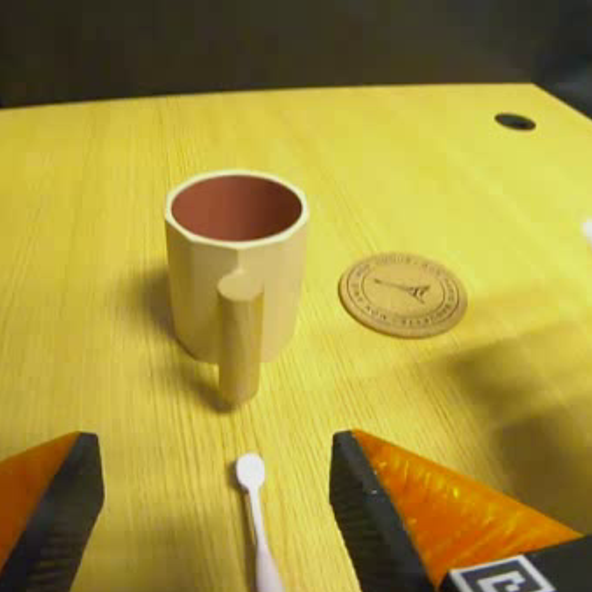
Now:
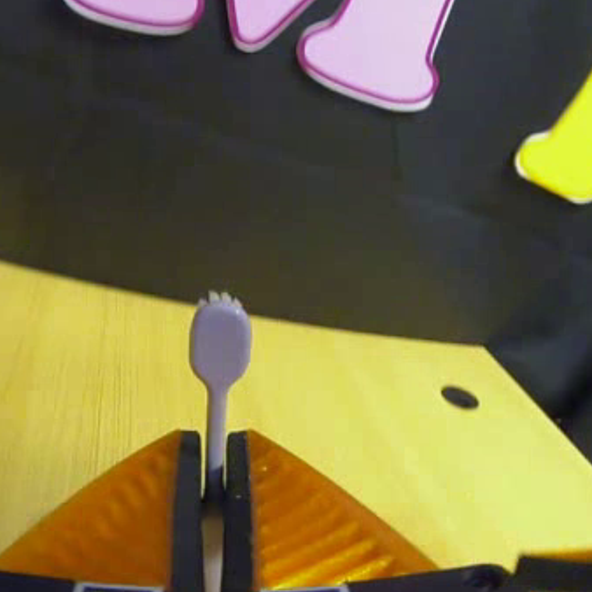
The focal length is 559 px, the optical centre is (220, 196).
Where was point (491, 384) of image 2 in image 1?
[547, 110]
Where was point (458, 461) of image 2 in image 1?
[529, 174]
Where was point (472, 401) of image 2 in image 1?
[529, 124]
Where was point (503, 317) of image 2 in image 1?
[537, 48]
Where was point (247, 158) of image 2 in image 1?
out of view
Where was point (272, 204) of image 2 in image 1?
out of view
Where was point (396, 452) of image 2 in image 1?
[464, 165]
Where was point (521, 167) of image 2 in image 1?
out of view
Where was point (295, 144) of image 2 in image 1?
out of view
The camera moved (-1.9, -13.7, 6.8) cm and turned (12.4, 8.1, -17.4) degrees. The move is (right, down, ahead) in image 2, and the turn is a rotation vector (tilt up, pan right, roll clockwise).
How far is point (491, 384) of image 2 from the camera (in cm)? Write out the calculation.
Match in image 1: (547, 110)
Lens distortion: too large to triangulate
Estimated depth ~ 62.8 cm
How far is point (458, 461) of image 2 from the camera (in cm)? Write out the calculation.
Match in image 1: (529, 174)
Lens distortion: too large to triangulate
Estimated depth ~ 46.6 cm
